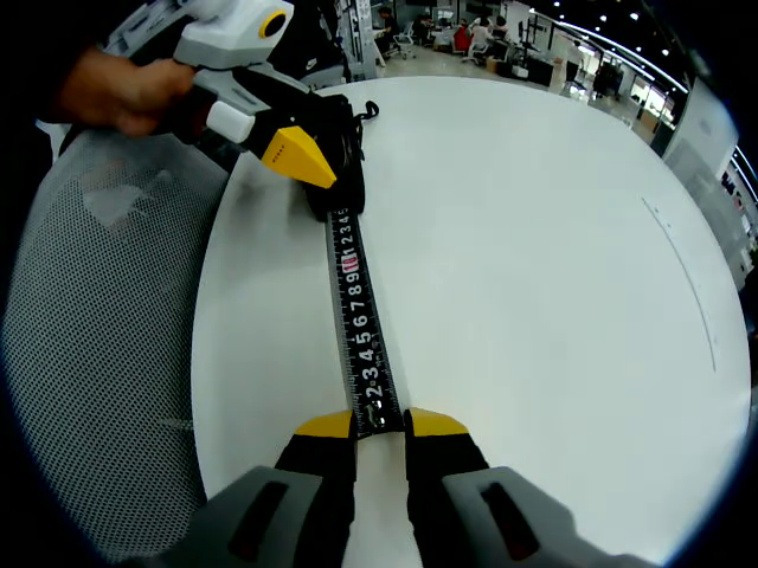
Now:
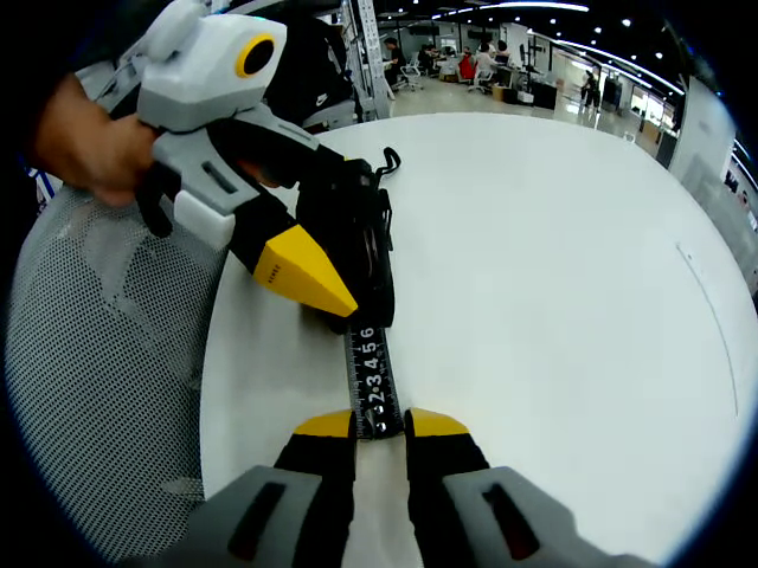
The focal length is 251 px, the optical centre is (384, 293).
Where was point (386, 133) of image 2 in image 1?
[371, 91]
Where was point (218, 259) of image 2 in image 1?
[220, 190]
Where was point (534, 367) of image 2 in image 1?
[490, 250]
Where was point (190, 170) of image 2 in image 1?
[224, 90]
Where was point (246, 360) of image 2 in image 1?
[244, 254]
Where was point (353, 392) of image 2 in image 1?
[333, 249]
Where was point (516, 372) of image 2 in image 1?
[473, 252]
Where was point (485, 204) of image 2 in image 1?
[452, 140]
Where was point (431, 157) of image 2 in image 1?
[410, 108]
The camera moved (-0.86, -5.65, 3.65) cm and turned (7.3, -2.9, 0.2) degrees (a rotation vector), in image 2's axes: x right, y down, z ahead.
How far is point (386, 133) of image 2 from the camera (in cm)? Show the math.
Match in image 1: (371, 91)
Lens distortion: too large to triangulate
Depth ~ 34.4 cm
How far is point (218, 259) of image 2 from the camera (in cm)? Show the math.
Match in image 1: (220, 190)
Lens distortion: too large to triangulate
Depth ~ 22.8 cm
